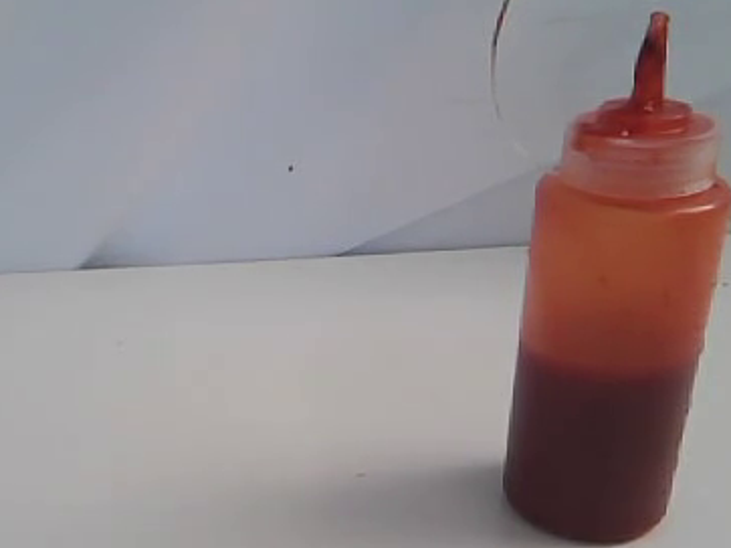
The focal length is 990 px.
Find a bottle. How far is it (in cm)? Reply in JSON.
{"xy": [614, 308], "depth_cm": 38.0}
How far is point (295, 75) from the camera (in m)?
0.65
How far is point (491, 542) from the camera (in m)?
0.43
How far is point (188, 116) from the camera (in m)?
0.65
